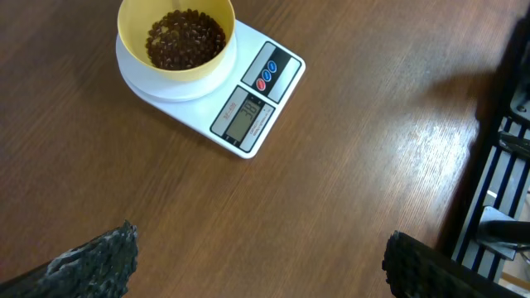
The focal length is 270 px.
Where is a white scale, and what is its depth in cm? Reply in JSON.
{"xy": [228, 104], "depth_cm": 32.7}
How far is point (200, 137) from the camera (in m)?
0.34
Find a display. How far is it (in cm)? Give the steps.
Position in the image: (247, 114)
Opposite edges: (232, 138), (254, 102)
Apparent span = √((254 − 232)² + (138 − 102)²) = 42 px
True span ≈ 5.2 cm
Distance = focal length × true span ÷ apparent span = 270 × 5.2 ÷ 42 = 33.4 cm
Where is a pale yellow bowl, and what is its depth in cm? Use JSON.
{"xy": [141, 12], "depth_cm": 29.7}
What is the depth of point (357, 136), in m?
0.35
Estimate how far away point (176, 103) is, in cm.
32.0
